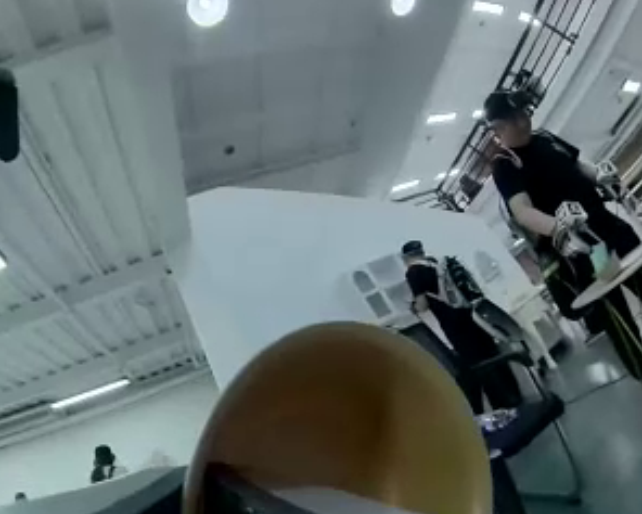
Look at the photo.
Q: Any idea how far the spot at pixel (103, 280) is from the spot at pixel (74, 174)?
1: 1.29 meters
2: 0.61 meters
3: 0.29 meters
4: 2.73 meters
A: 1
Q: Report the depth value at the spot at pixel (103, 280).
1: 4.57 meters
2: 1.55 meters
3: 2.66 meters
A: 3
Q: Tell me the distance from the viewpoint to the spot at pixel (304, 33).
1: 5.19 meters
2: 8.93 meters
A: 1
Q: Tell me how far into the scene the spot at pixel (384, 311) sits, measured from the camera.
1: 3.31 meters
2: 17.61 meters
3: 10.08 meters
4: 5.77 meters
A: 1
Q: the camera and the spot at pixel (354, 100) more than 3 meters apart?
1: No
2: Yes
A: 2
